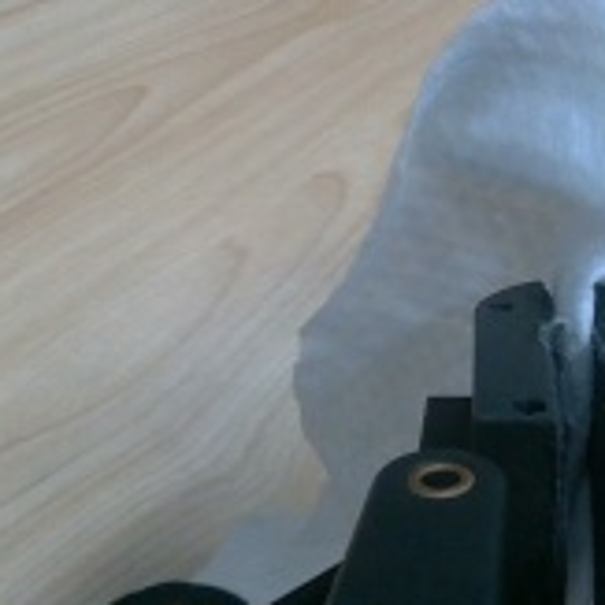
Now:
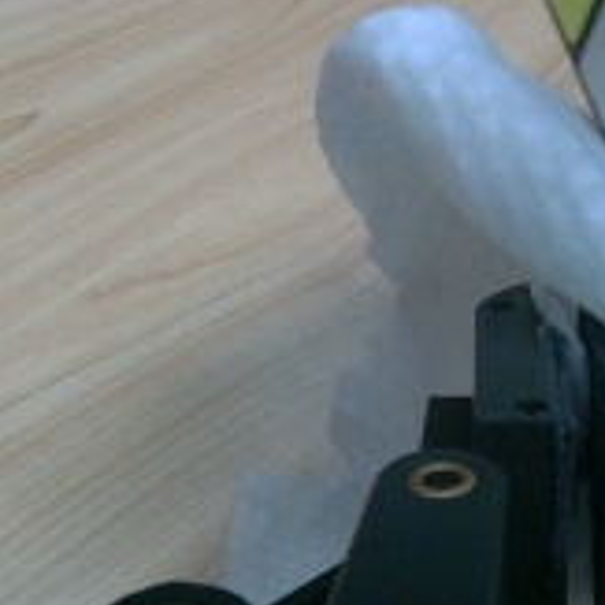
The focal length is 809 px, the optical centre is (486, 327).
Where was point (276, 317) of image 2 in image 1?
[104, 496]
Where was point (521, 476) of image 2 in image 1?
on the gripper
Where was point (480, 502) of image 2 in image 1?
on the gripper
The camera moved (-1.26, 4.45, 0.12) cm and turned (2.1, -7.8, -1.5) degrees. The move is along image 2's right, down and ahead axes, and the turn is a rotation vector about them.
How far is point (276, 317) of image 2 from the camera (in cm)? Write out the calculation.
In image 1: (104, 496)
Lens distortion: small
With the camera's turn undone = (104, 496) rotated by (-2.1, 7.8, 1.5) degrees = (225, 509)
Parallax in y = 509 − 317 = 192 px
Pixels from centre = 509 − 327 = 182 px
Depth = (focal length × move down − pixels from centre × move ahead) / parallax = (809 × 4.45 − 182 × 0.12) / 192 = (3600.05 − 21.84) / 192 = 3578.21 / 192 = 18.6 cm
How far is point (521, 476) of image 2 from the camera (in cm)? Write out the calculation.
In image 1: it moves with the camera, so can't triangulate
Estimated depth ≈ 7.9 cm
